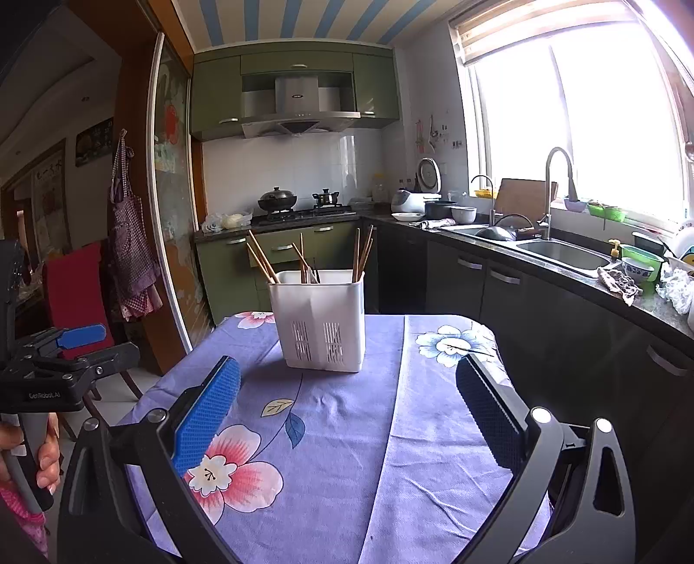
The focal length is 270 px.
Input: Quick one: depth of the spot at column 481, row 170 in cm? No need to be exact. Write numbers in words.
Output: one hundred fifty-one centimetres
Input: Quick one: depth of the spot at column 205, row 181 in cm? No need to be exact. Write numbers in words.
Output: two hundred three centimetres
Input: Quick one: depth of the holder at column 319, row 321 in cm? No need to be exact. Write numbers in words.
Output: thirty-nine centimetres
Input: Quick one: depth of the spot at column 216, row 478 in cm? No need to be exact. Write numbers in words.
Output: twenty-three centimetres
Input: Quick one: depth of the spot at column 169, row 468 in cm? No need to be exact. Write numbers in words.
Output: four centimetres
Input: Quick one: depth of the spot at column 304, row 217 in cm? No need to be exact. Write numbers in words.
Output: one hundred ninety-seven centimetres
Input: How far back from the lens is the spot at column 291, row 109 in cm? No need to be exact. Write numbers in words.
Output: one hundred seventy-nine centimetres
